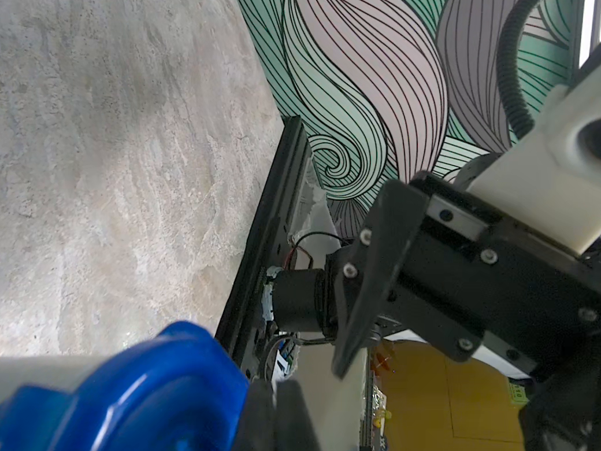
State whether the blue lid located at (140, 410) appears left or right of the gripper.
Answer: From what I can see, left.
